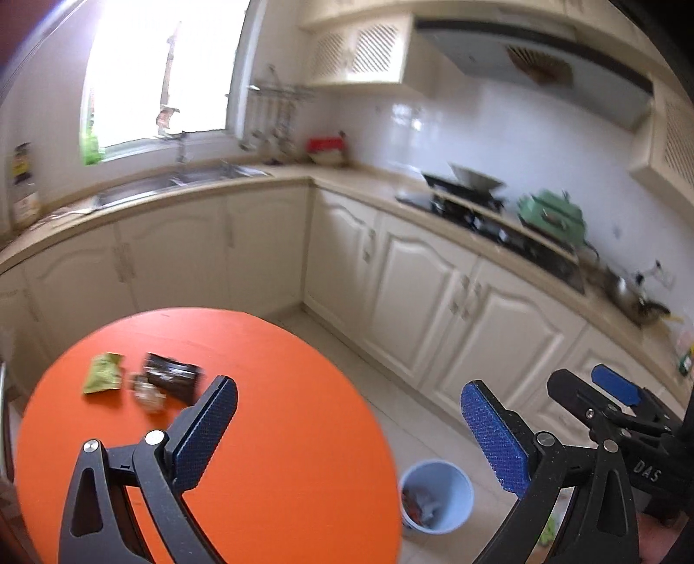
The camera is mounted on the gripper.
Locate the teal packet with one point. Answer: no teal packet visible
depth from camera for the green pot
[cm] Answer: 71.3 cm
Say the depth of the surface at (453, 101). [cm] Answer: 111.3 cm
the depth at the surface at (535, 121), in cm? Answer: 86.9 cm
Give the pixel coordinates of the round orange table. Answer: (278, 434)
